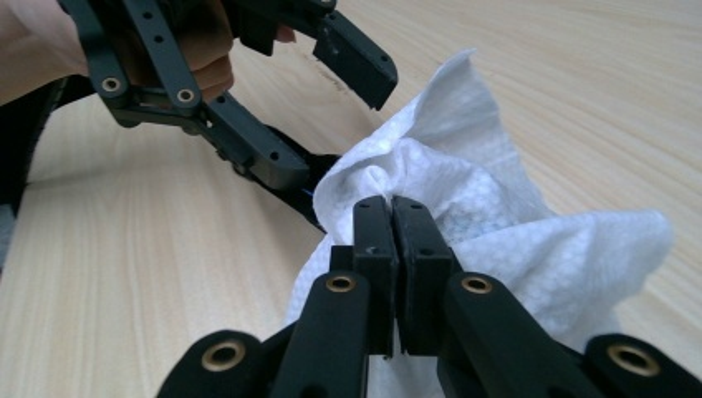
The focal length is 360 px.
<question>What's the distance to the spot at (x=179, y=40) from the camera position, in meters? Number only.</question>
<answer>0.166</answer>
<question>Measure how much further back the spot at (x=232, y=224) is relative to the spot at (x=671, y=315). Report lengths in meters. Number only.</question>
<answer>0.078</answer>
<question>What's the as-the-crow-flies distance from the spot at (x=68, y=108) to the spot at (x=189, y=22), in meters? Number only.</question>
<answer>0.311</answer>
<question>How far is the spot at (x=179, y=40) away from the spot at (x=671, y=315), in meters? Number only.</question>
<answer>0.238</answer>
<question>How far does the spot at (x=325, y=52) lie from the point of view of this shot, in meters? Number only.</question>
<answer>0.161</answer>
